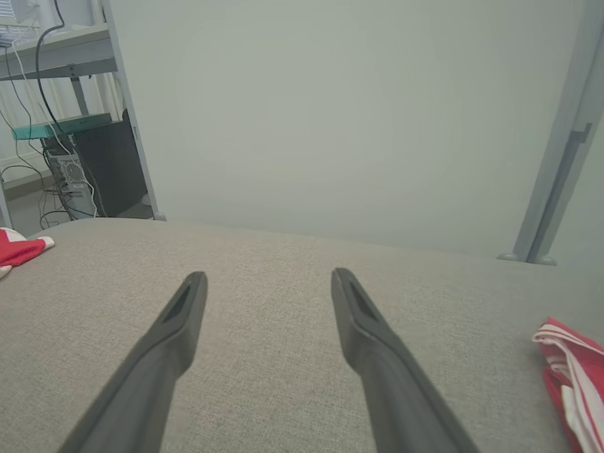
Input: Does the camera see the surface at <293, 409> from a shorter distance than the surface at <551, 145>? (yes/no)
Output: Yes.
Input: What depth does the camera see the surface at <446, 311> at (millimeters)? Roughly is fine. Leave out the unit.
Output: 317
Input: What depth does the camera see the surface at <269, 149> at (millimeters)? Roughly is fine. Leave out the unit.
Output: 780
Input: How do the surface at <316, 32> and the surface at <73, 139> compare, which is closer to the camera?
Output: surface at <316, 32>
Input: Give me the range from the camera to the surface at <97, 202>. Answer in millimeters. Roughly is fine. Leave out the unit.
Output: 1507
Input: I'm wondering how far the surface at <97, 202> is from the surface at <316, 32>. Answer in millimeters. Roughly is fine. Leave out the unit.
Output: 1407
Input: If I drew a straight line from the surface at <269, 149> to the surface at <446, 311>, how long would it be (millimeters)? Roughly is fine. Leave out the unit.
Output: 583
